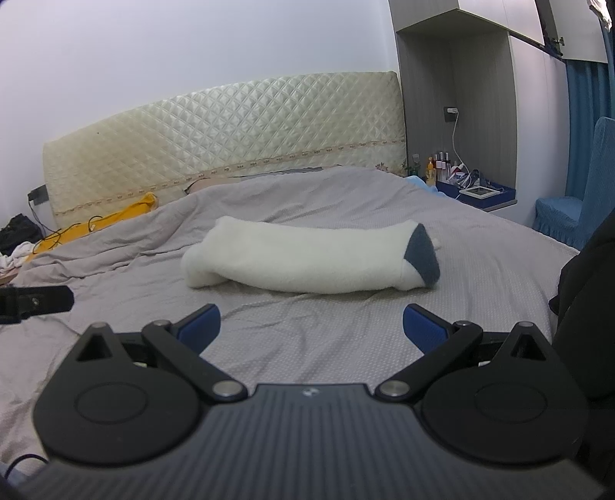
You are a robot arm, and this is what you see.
- Please report the distance between the lens and the spot at (182, 74). Give it in centimeters. Return JSON.
- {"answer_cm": 106.4}
- What distance is there between the low blue bedside shelf at (501, 197) and the spot at (469, 335), in centimeters? Return JSON.
- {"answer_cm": 137.7}
- Need to know if the spot at (503, 227) is further from the camera than the low blue bedside shelf at (501, 197). Return JSON.
- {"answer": false}
- depth check: the spot at (445, 57) vs the spot at (235, 30), which is farther
Return JSON.
- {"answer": "spot at (445, 57)"}
